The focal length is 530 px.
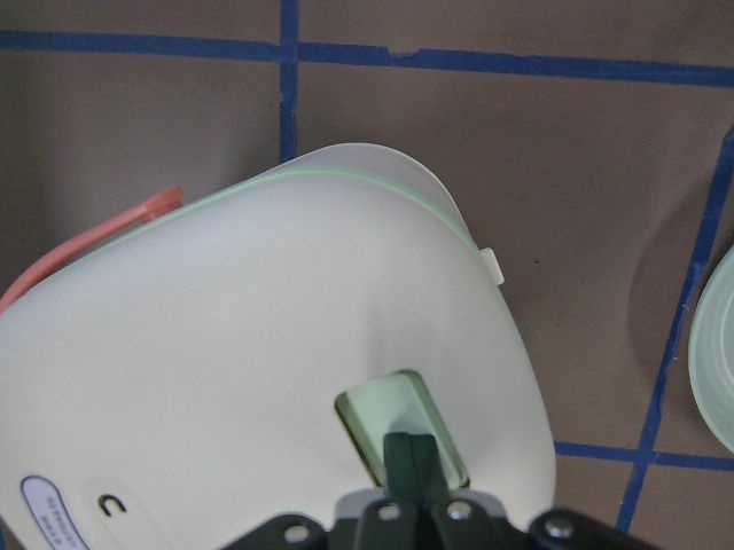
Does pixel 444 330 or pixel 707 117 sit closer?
pixel 444 330

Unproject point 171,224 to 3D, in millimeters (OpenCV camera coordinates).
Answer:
(-60, -14, 156)

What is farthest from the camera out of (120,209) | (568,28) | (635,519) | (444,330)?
(635,519)

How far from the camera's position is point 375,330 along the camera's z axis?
0.140 meters

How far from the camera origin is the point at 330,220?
0.460ft

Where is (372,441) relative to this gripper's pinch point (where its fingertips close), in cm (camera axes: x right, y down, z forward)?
(-1.1, -1.2, -1.2)

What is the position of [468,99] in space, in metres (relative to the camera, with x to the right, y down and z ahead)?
(0.051, -0.094, 0.288)

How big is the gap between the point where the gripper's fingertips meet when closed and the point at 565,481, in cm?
25.2

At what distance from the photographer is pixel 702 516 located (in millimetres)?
363

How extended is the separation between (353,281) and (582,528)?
0.075m

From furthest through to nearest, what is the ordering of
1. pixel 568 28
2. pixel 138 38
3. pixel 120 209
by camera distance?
pixel 120 209 > pixel 138 38 > pixel 568 28

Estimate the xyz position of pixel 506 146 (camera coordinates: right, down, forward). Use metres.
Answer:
(0.074, -0.070, 0.295)

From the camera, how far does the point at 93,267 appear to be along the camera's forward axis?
0.154 metres

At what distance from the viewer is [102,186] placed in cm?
32.4

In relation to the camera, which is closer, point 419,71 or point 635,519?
point 419,71

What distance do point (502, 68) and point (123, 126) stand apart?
0.718 ft

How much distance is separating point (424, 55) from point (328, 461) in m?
0.219

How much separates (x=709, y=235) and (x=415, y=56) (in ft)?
0.636

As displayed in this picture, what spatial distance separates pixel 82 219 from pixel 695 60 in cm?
36.3

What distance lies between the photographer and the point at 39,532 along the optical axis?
0.555 ft

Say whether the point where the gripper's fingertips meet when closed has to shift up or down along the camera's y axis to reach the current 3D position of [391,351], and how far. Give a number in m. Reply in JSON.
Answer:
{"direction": "up", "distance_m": 0.039}

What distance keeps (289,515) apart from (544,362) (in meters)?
0.259

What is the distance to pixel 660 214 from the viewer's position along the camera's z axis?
0.299 metres

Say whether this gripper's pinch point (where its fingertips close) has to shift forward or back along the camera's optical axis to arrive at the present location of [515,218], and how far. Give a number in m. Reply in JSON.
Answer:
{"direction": "forward", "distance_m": 0.148}

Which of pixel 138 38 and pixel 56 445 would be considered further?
pixel 138 38

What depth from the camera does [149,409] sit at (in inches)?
5.90

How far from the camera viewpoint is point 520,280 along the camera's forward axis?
32.0 cm
